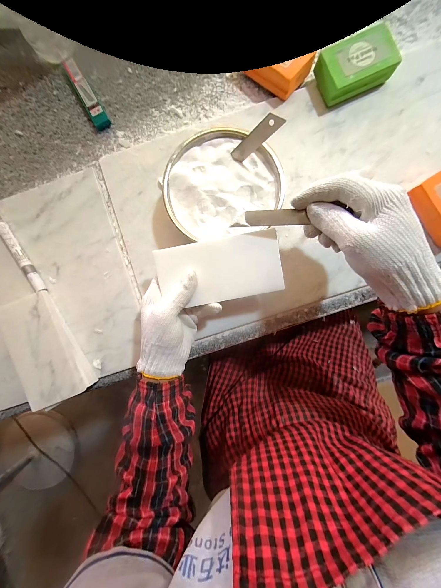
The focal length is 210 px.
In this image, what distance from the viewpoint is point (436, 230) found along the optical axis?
11.30 inches

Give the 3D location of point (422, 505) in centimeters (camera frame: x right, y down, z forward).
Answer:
(13.4, 14.0, 13.9)

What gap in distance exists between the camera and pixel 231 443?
34.2cm

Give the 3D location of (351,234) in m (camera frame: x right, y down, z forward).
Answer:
(0.115, -0.053, 0.185)

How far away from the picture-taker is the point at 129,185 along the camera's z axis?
31.4 centimetres

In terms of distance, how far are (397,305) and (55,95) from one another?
54.9cm

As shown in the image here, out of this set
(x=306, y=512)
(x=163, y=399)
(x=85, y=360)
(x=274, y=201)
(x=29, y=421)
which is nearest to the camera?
(x=306, y=512)

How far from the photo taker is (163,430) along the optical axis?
9.36 inches

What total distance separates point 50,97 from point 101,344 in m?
0.39

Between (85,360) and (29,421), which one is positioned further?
(29,421)

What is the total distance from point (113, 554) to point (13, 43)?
690 mm

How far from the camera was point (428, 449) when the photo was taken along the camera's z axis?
8.42 inches

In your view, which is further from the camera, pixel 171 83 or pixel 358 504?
pixel 171 83

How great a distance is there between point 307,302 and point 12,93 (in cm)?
56.2

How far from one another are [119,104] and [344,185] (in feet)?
1.18

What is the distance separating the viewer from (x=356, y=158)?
30.8cm

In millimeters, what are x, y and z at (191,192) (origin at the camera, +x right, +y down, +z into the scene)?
(-36, -126, 262)

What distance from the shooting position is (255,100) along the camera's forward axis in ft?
1.06

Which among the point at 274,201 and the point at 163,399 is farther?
the point at 274,201

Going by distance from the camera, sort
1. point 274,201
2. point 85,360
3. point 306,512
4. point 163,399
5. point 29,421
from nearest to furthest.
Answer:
1. point 306,512
2. point 163,399
3. point 274,201
4. point 85,360
5. point 29,421

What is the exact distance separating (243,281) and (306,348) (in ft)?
0.95

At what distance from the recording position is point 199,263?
25.2 centimetres

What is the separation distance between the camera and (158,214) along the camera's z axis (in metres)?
0.32
